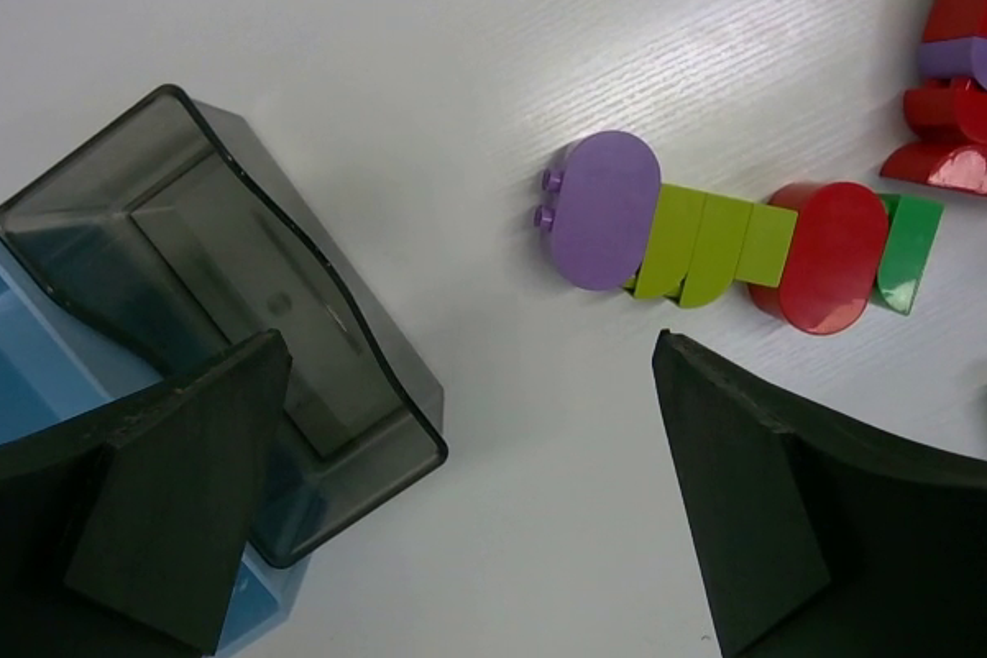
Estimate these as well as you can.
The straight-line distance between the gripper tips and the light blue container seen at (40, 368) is 24cm.
